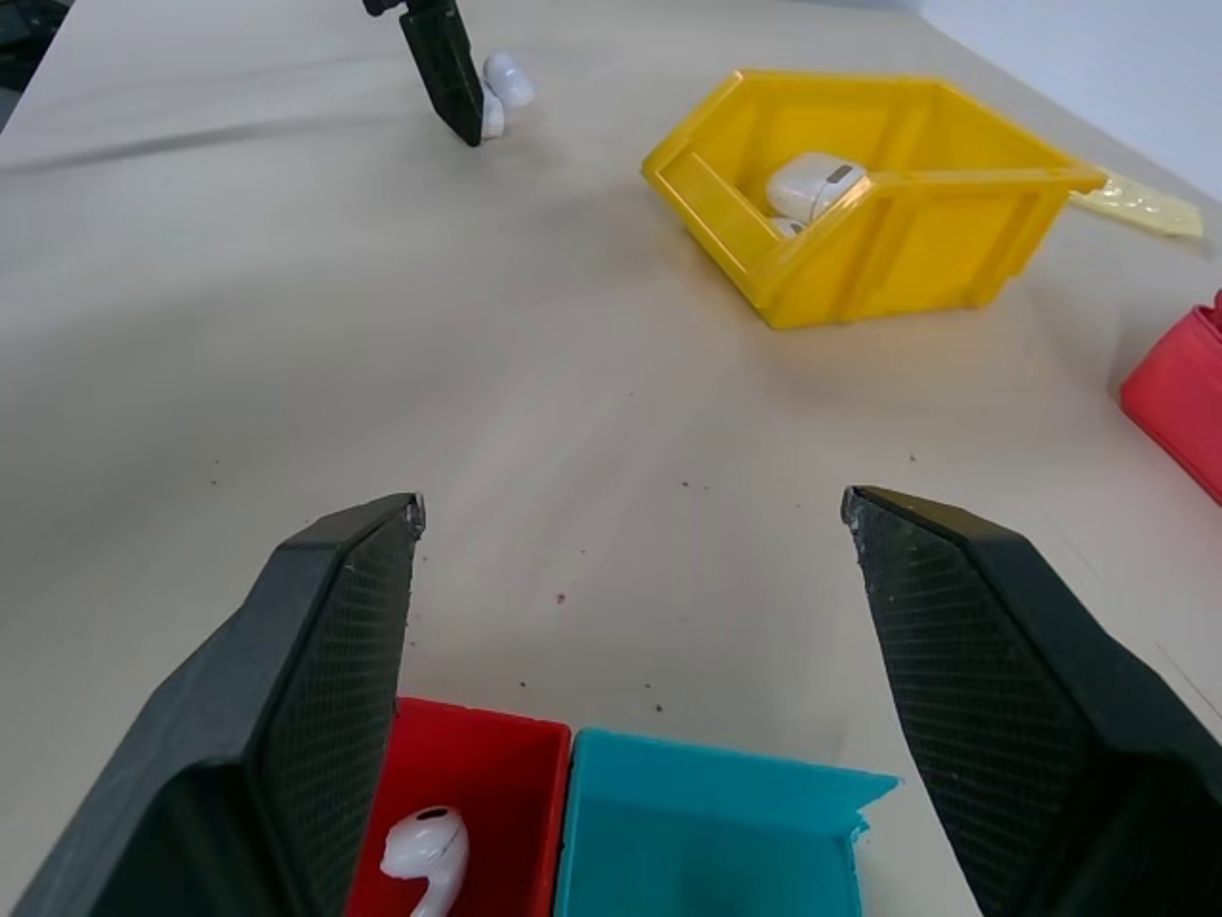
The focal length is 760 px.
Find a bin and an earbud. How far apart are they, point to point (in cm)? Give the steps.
Bin: pixel (951, 211), depth ≈ 32.6 cm
Earbud: pixel (426, 845), depth ≈ 15.9 cm
Difference across the image ≈ 26.8 cm
Depth difference = 32.6 - 15.9 = 16.7 cm
Distance = √(difference across the image² + depth difference²) = √(26.8² + 16.7²) = 31.6 cm
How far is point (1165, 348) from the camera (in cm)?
34.6
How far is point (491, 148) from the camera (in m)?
0.436
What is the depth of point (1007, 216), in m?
0.345
